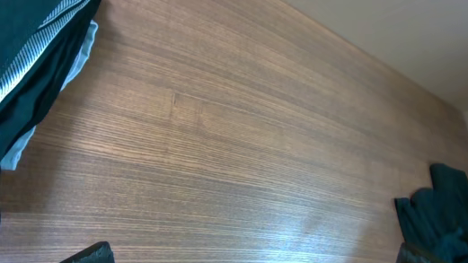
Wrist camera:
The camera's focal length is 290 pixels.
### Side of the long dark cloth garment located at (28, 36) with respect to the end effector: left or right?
It's left for the long dark cloth garment located at (28, 36).

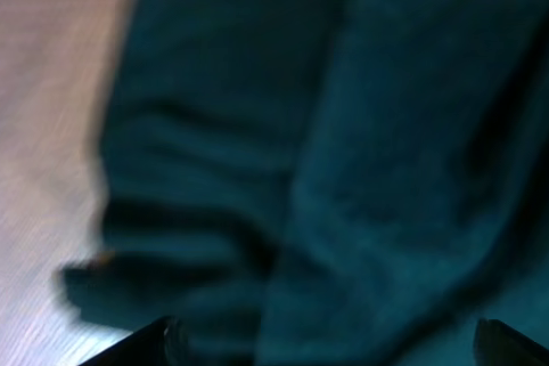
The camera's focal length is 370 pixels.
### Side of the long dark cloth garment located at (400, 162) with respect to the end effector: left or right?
It's right for the long dark cloth garment located at (400, 162).

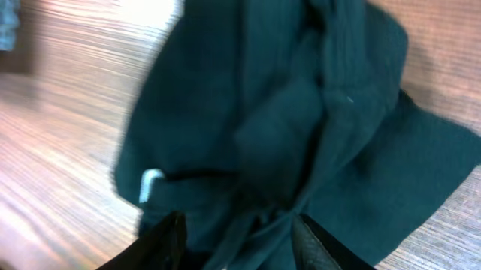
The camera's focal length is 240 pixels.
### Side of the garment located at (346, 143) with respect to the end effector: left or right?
It's right for the garment located at (346, 143).

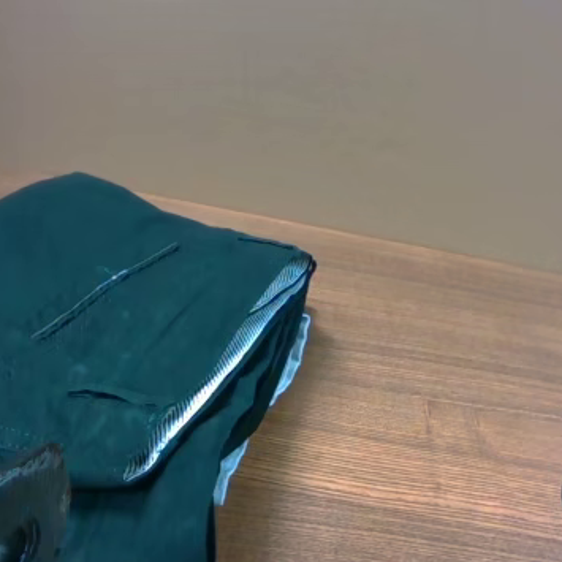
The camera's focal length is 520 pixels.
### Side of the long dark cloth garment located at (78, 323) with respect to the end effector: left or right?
It's left for the long dark cloth garment located at (78, 323).

